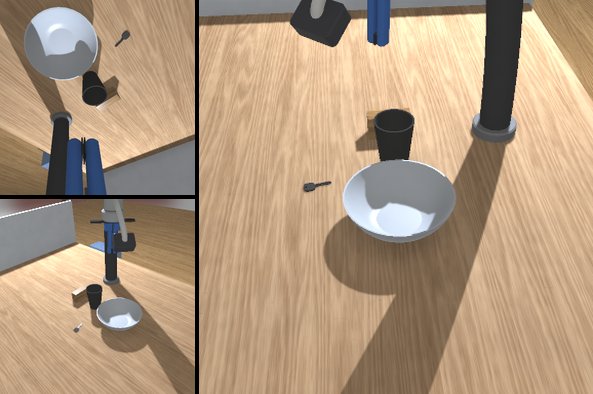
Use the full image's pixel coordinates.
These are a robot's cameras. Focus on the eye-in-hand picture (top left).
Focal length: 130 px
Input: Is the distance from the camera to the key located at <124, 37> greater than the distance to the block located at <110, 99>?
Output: No.
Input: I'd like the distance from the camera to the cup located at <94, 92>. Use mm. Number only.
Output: 439
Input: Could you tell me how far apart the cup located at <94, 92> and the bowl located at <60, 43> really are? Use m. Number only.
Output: 0.18
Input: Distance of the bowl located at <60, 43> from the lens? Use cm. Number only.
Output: 36
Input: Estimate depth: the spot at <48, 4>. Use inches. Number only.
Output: 12
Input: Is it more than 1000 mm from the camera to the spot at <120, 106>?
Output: No.
